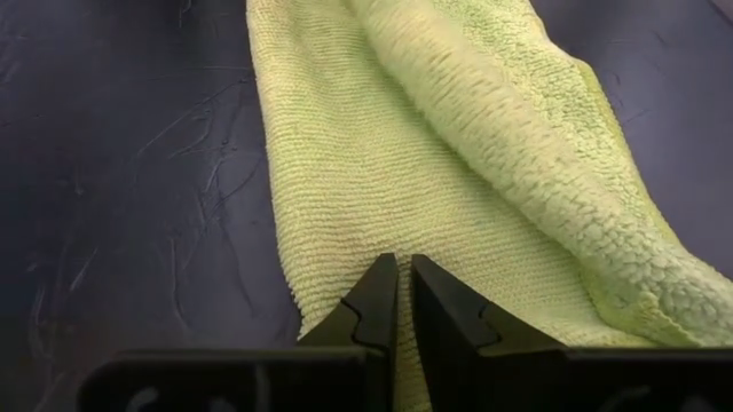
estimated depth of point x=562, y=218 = 10.0 cm
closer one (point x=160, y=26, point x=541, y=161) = point x=541, y=161
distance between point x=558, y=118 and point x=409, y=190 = 5.7 cm
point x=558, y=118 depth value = 12.0 cm
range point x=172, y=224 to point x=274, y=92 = 4.9 cm
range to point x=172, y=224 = 10.2 cm
